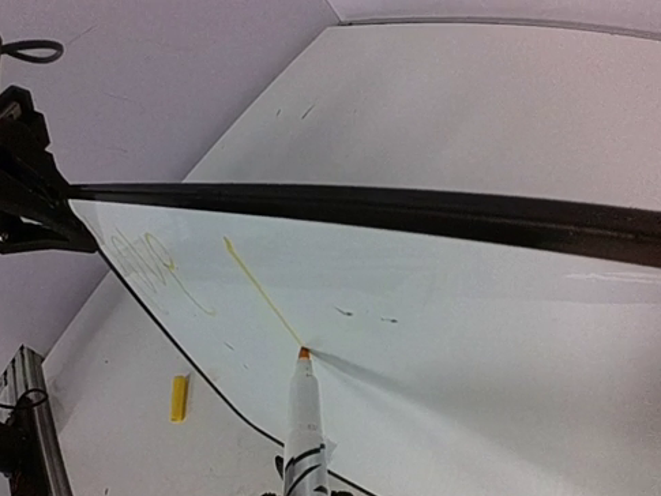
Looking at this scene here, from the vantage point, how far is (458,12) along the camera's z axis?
55.6cm

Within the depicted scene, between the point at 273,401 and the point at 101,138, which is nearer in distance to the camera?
the point at 273,401

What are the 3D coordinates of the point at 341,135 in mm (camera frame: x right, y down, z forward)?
(13, -124, 510)

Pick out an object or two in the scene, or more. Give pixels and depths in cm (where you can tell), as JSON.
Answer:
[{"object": "board", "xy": [496, 341]}, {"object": "white marker", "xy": [305, 436], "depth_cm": 10.5}, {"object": "fresh slanted yellowish stroke", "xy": [263, 295], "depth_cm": 13.6}, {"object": "small yellow marker cap", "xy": [179, 398], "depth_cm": 39.6}]

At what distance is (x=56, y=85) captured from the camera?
530 millimetres

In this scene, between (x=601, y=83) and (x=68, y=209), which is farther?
(x=601, y=83)

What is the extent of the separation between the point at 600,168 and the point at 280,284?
0.291 metres

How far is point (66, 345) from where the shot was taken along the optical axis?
1.953 ft

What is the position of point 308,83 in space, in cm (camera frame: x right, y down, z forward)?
(-2.9, -23.1, 63.4)

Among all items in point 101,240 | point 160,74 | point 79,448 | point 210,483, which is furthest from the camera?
point 160,74

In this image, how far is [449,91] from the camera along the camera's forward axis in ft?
1.487

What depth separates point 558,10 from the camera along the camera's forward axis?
44.1cm

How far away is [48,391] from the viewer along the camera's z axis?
55.3 cm

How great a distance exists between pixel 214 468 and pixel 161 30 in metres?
0.568

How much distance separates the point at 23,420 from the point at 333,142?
1.764ft

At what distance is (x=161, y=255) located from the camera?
0.168 metres

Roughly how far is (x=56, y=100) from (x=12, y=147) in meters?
0.409

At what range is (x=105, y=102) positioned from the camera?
58.1 cm
